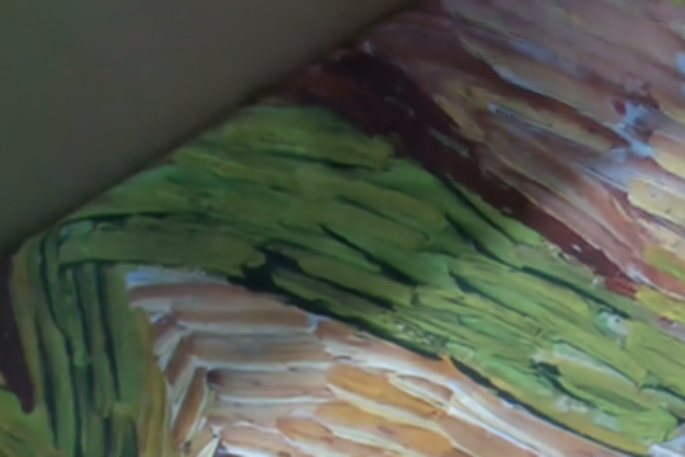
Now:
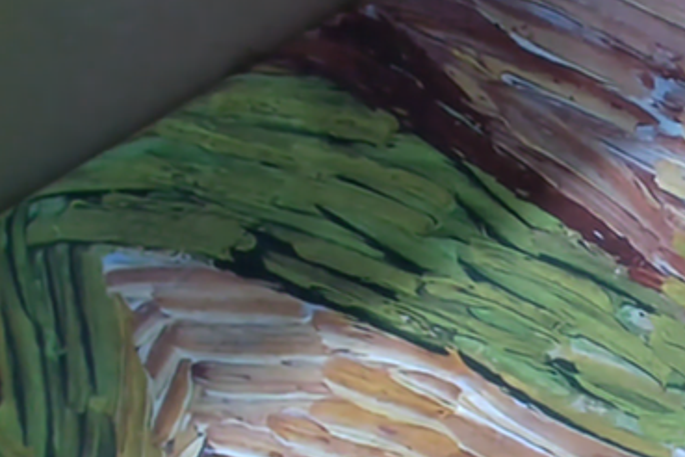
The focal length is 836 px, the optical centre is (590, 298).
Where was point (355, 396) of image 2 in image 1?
[356, 399]
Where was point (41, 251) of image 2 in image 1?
[71, 270]
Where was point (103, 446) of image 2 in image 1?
[126, 448]
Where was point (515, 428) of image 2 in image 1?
[503, 427]
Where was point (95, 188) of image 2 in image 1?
[119, 212]
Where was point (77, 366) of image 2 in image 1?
[102, 375]
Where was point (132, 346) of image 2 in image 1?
[153, 355]
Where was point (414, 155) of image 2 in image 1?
[408, 177]
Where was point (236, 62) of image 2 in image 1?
[247, 97]
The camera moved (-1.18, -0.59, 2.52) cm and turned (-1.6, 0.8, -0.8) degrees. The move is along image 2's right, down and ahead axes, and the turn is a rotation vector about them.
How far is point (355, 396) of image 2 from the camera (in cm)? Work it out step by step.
Same point in image 1: (356, 399)
Lens distortion: small
With the camera's turn undone = (356, 399) rotated by (1.6, -0.8, 0.8) degrees = (343, 372)
Parallax in y = 372 − 396 = -24 px
Pixels from centre = 372 − 298 = 74 px
Depth = (focal length × move down − pixels from centre × move ahead) / parallax = (836 × (-0.59) − 74 × 2.52) / (-24) = (-493.24 − 186.48) / (-24) = -679.72 / (-24) = 28.3 cm
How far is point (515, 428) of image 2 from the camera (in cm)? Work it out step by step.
Same point in image 1: (503, 427)
Lens distortion: small
With the camera's turn undone = (503, 427) rotated by (1.6, -0.8, 0.8) degrees = (490, 402)
Parallax in y = 402 − 428 = -26 px
Pixels from centre = 402 − 298 = 104 px
Depth = (focal length × move down − pixels from centre × move ahead) / parallax = (836 × (-0.59) − 104 × 2.52) / (-26) = (-493.24 − 262.08) / (-26) = -755.32 / (-26) = 29.1 cm
